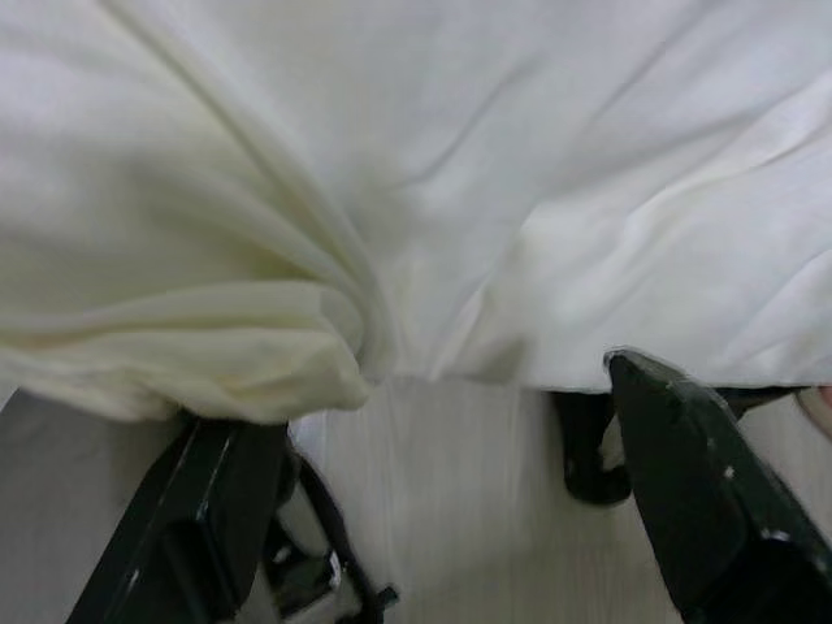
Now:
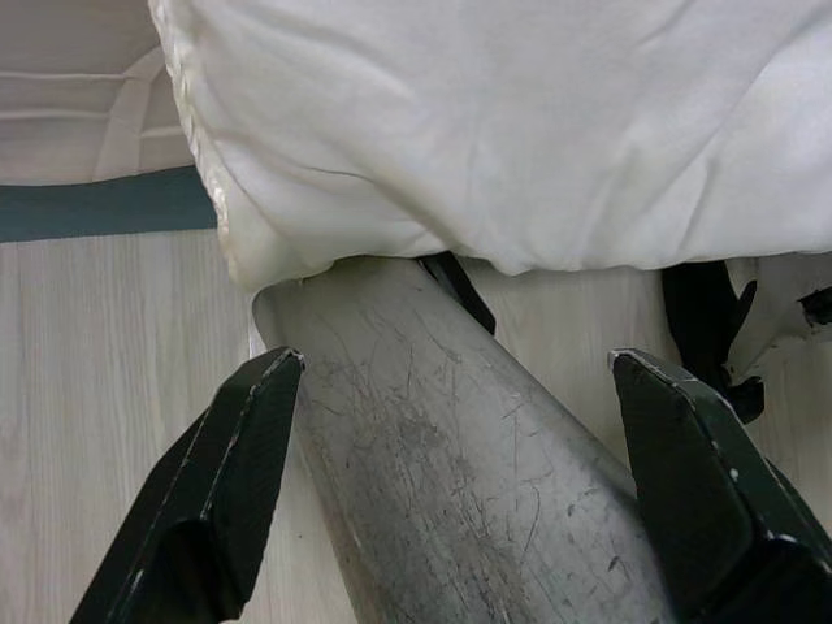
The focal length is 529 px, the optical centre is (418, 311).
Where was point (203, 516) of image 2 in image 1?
on the gripper
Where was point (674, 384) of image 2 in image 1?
on the gripper
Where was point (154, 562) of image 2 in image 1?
on the gripper
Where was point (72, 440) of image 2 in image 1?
out of view
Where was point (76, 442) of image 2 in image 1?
out of view
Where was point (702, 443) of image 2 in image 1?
on the gripper
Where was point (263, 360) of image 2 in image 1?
on the gripper
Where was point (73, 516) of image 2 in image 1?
out of view
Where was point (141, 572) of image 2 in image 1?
on the gripper
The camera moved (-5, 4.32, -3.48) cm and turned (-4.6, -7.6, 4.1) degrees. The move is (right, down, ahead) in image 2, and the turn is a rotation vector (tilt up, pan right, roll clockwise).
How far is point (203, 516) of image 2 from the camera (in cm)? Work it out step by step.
In image 1: it moves with the camera, so can't triangulate
Depth by eye ≈ 6.7 cm
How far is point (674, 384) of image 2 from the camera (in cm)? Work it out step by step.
In image 1: it moves with the camera, so can't triangulate
Depth by eye ≈ 8.9 cm
